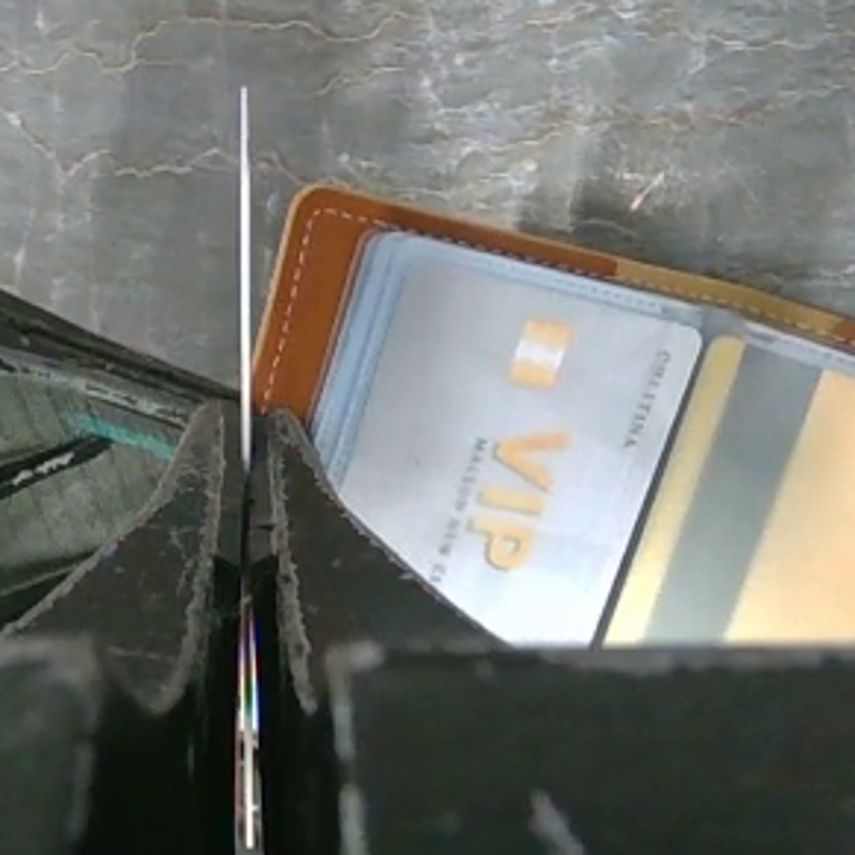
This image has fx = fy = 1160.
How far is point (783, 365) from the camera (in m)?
0.193
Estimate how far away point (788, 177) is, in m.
0.204
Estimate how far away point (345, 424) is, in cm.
19.8
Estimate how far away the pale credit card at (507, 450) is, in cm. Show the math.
Physical span ≈ 5.1 cm
Edge pixels: (366, 402), (644, 498)
Apparent span = √((644 − 366)² + (498 − 402)²) = 294 px
Depth = focal length × physical span ÷ apparent span = 1160 × 5.1 ÷ 294 = 20.1 cm
